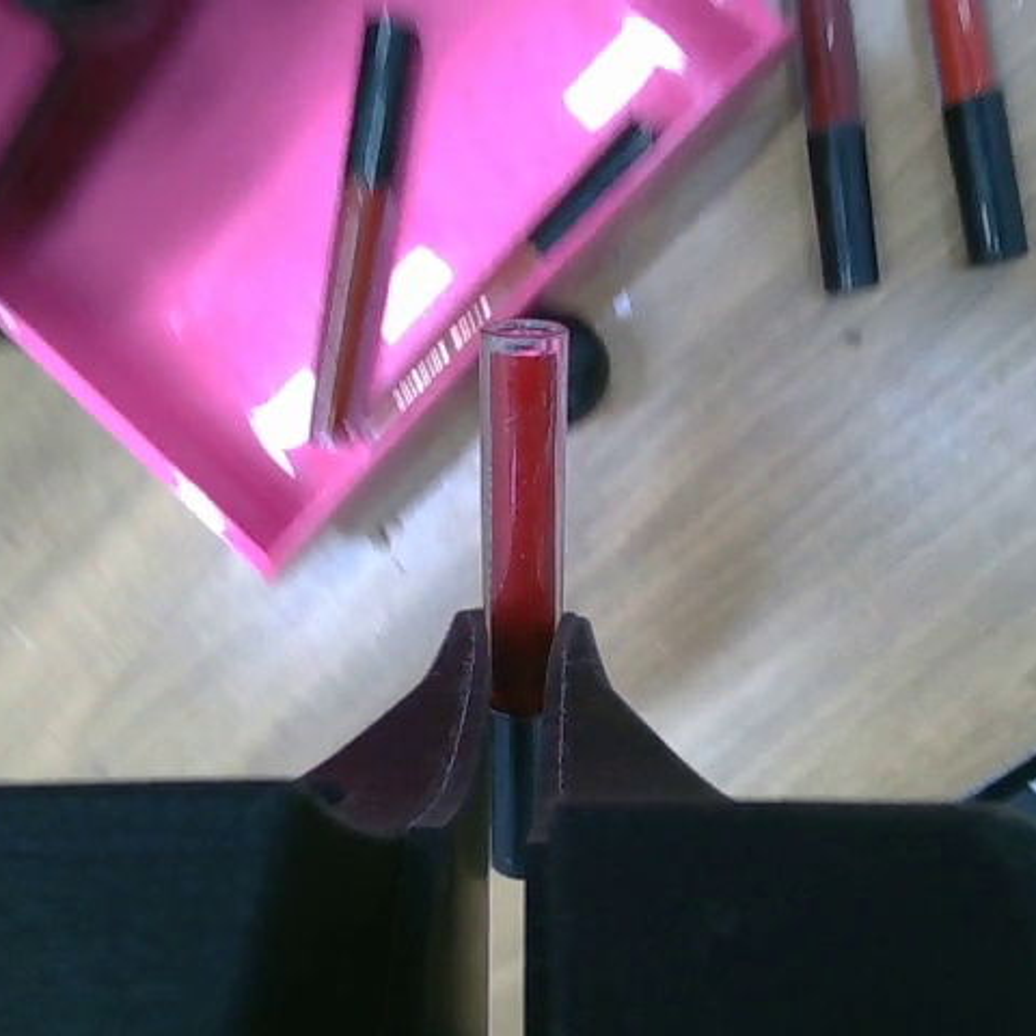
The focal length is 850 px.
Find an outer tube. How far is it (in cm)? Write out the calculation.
Position in the image: (525, 350)
Endpoints: (486, 598), (560, 598)
Apparent size = 560 - 486 = 74 px
Actual size ~ 1.1 cm
Distance = focal length * actual size / apparent size = 850 * 1.1 / 74 = 12.6 cm
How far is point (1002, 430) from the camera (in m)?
0.21
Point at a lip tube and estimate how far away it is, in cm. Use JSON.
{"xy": [972, 91], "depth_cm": 18.9}
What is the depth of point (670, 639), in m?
0.24
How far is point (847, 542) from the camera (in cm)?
22.5
